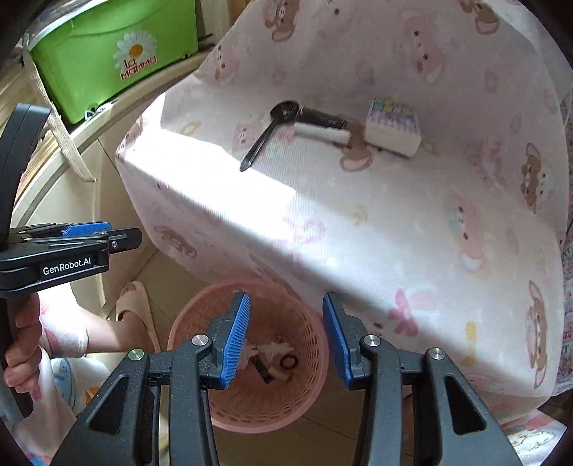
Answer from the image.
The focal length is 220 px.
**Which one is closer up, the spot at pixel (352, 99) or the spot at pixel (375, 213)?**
The spot at pixel (375, 213).

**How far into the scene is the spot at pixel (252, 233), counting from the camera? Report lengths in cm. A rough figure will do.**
14 cm.

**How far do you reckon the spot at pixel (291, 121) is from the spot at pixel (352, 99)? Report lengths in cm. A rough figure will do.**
9 cm.

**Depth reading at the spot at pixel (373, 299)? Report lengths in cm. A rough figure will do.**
11 cm.

